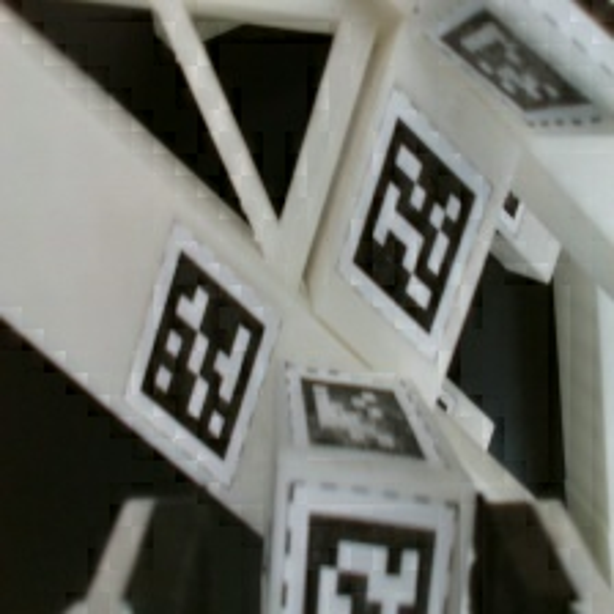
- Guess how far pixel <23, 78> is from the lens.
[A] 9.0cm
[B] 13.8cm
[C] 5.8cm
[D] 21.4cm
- [A]
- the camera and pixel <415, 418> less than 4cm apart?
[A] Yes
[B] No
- [B]
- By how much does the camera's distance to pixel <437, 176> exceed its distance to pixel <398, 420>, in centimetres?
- 2.1cm
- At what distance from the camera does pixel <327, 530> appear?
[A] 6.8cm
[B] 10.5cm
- [A]
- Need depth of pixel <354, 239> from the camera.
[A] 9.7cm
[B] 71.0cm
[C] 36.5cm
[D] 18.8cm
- [A]
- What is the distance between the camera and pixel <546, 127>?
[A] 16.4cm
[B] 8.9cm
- [B]
